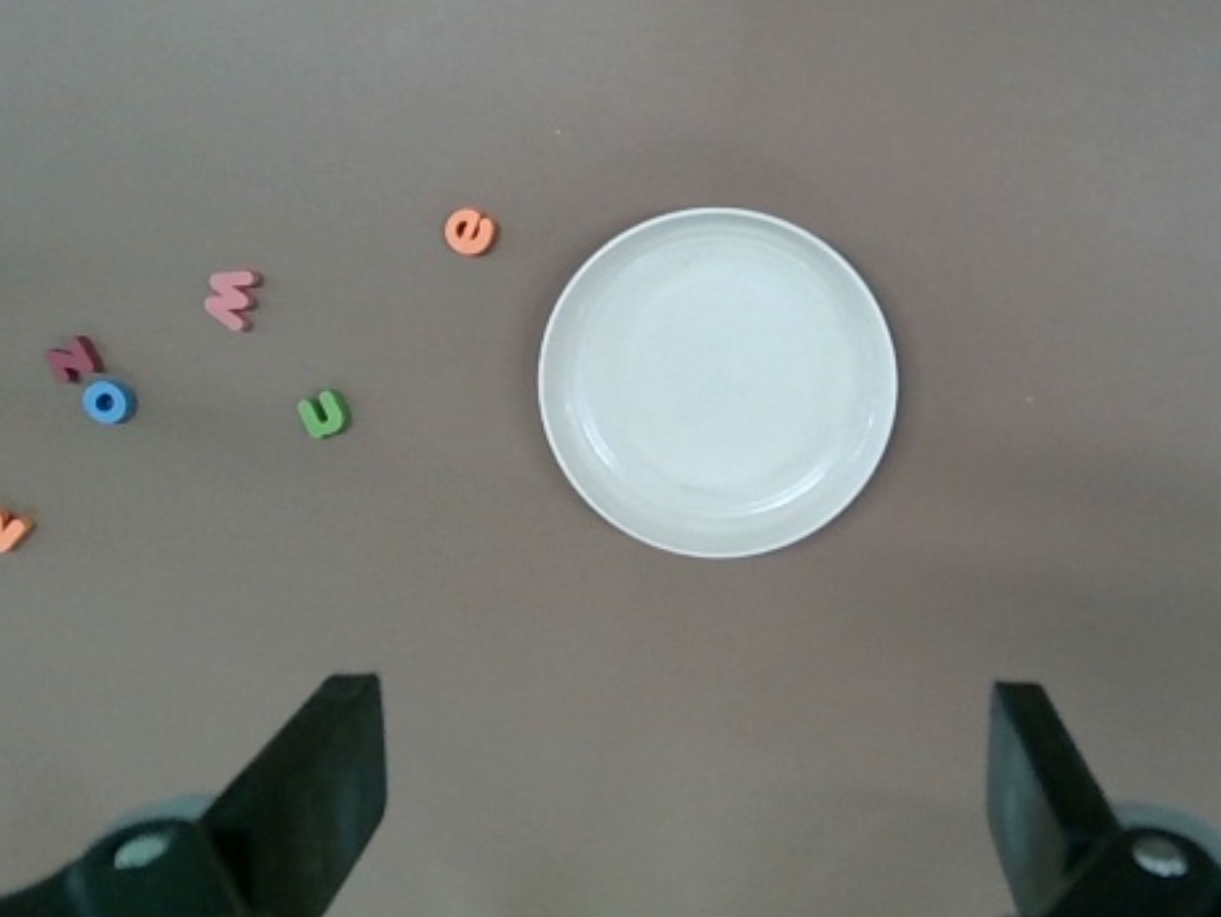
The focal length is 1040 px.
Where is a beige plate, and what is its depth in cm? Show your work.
Location: (718, 382)
Endpoints: (537, 383), (899, 383)
Size in pixels = 899 - 537 = 362 px
Real size ≈ 20.2 cm
Distance from the camera = focal length * real size / size in pixels = 1040 * 20.2 / 362 = 58.0 cm
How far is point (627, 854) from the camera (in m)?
0.645
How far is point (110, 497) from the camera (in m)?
0.615
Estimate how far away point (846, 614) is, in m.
0.618
